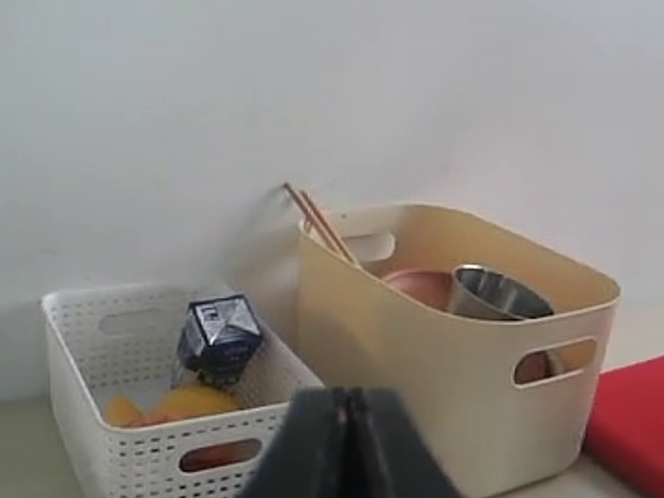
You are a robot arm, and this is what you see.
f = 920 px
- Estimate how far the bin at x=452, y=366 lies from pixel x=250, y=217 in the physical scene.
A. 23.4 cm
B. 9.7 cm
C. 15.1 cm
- A
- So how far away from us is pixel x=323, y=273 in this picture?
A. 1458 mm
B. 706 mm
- B
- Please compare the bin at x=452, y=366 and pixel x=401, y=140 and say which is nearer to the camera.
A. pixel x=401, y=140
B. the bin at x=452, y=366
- B
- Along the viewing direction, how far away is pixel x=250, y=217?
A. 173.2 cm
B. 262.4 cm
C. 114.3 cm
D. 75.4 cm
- D
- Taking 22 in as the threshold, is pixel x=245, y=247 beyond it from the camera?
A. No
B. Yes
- B
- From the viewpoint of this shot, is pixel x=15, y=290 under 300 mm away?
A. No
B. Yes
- A
